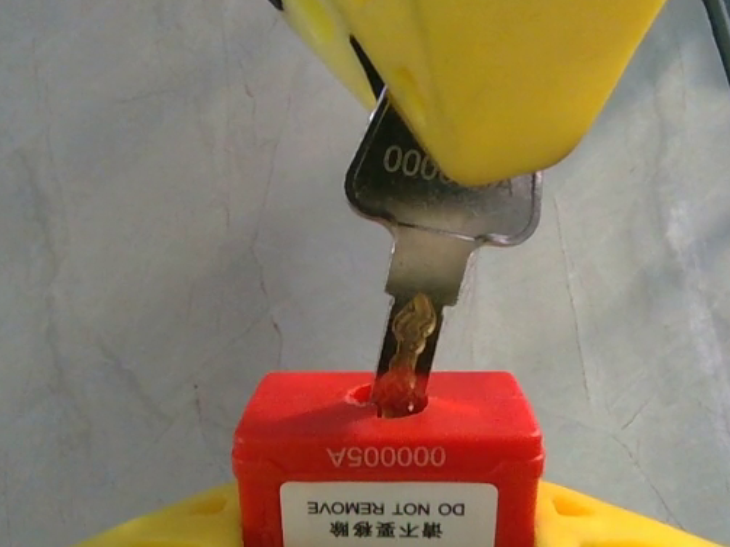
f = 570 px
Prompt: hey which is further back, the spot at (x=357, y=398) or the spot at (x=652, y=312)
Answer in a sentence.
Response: The more distant is the spot at (x=652, y=312).

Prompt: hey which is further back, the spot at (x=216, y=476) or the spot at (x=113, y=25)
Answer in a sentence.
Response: The more distant is the spot at (x=113, y=25).

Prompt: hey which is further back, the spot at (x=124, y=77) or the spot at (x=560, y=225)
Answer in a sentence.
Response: The more distant is the spot at (x=124, y=77).

